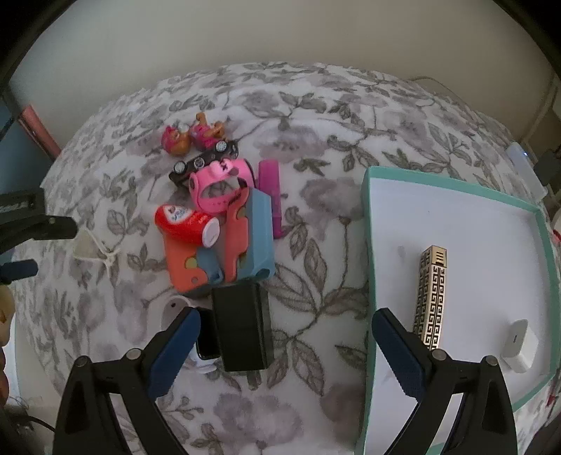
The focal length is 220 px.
What's the depth of the gold patterned bar in this frame? Give it in inches. Use a full sentence.

The z-distance from the camera to the gold patterned bar is 4.7 inches.

In the actual world, pixel (194, 296) is how far from the orange case at (189, 259)? Give it in inches. Use a full sentence.

The vector from pixel (194, 296) to the orange case at (189, 259) has a length of 1.1 inches.

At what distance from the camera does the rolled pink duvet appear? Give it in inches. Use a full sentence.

I can't tell, because I don't see any rolled pink duvet.

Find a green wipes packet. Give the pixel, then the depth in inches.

I can't find the green wipes packet in this picture.

